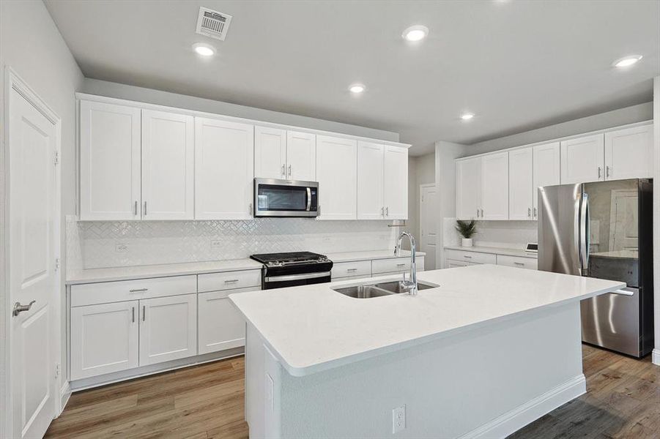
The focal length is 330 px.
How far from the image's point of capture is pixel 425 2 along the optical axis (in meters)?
2.00

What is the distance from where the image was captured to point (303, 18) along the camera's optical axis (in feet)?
7.11

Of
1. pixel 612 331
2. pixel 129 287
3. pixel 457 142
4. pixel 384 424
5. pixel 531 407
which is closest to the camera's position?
pixel 384 424

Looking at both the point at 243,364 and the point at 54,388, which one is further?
the point at 243,364

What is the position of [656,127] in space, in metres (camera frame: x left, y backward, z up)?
(-3.08, -3.07, 0.87)

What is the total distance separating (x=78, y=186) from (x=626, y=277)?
16.9ft

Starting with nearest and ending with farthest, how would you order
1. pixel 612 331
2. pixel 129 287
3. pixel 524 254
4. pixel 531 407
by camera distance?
pixel 531 407
pixel 129 287
pixel 612 331
pixel 524 254

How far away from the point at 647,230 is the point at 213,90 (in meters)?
4.56

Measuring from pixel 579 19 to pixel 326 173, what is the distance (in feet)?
8.60

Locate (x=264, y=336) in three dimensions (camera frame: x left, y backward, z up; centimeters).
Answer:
(27, -132, -48)

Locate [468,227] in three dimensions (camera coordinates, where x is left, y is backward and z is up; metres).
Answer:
(-2.36, -5.55, -0.13)

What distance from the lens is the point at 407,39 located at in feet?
7.87

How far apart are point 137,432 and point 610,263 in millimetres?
4376

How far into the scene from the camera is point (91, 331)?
257 cm

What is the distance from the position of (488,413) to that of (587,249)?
2460 millimetres

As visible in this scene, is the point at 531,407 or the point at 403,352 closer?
the point at 403,352

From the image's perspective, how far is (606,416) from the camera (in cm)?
226

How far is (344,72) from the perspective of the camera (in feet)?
9.73

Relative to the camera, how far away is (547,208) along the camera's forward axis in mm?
3842

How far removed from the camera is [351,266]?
3.90 meters

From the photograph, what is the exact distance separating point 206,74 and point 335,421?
2.94 metres

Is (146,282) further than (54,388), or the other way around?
(146,282)

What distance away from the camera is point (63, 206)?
2434mm
